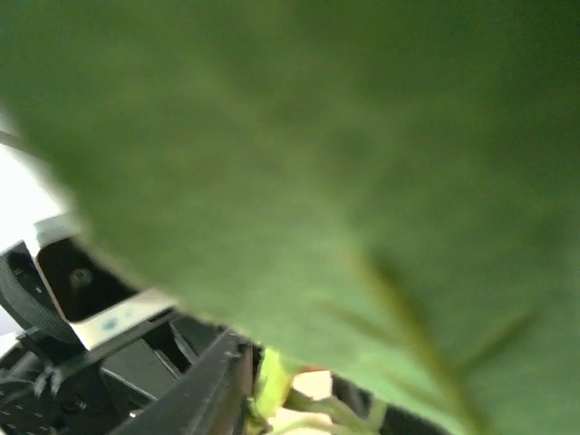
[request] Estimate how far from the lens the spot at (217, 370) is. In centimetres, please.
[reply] 6.6 centimetres
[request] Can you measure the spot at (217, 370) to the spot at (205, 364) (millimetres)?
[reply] 3 millimetres
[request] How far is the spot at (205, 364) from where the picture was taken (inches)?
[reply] 2.7 inches
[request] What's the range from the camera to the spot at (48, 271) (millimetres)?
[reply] 139 millimetres
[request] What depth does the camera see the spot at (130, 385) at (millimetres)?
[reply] 137 millimetres
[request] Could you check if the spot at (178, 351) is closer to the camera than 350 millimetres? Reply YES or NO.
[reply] YES
